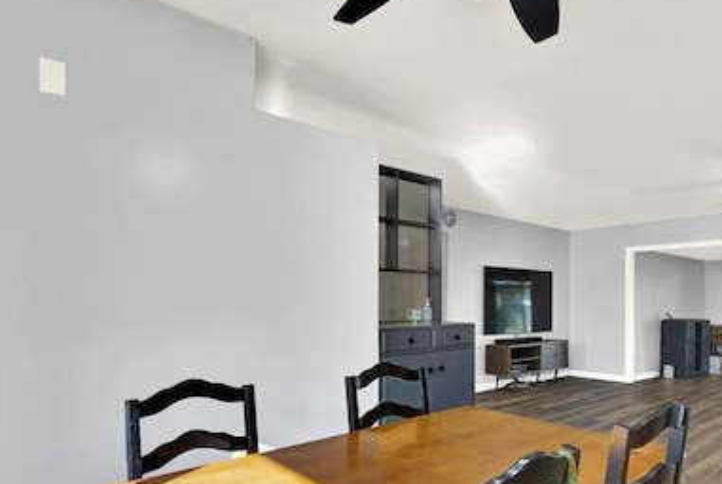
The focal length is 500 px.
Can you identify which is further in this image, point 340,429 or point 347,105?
point 347,105

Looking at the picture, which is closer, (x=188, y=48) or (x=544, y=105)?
(x=188, y=48)

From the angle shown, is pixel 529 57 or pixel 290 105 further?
pixel 290 105

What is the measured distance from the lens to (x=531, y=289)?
24.0 feet

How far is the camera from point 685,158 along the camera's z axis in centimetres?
421

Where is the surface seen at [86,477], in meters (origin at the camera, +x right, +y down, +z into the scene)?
(-1.08, 0.94, 1.98)

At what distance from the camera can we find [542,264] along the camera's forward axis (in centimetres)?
764

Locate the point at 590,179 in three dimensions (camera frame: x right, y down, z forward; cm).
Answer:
(237, -62, 504)

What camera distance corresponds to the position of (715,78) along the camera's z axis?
2.81 meters

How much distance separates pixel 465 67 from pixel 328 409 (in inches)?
80.6

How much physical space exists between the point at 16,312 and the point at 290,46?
5.69 feet

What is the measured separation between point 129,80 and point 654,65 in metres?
2.61

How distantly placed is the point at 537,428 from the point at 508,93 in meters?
2.13

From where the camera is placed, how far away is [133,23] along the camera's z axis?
7.63ft

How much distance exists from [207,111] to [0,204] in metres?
0.91

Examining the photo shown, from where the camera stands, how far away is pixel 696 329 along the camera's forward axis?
773 centimetres

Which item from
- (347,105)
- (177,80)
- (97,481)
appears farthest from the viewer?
(347,105)

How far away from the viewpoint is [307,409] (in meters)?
2.68

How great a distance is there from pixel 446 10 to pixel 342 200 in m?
1.11

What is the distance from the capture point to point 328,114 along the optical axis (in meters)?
3.62

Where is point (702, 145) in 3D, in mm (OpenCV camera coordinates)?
(2727, -756, 3878)

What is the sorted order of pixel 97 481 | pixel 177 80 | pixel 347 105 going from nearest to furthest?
1. pixel 97 481
2. pixel 177 80
3. pixel 347 105

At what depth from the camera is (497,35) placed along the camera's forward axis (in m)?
2.51
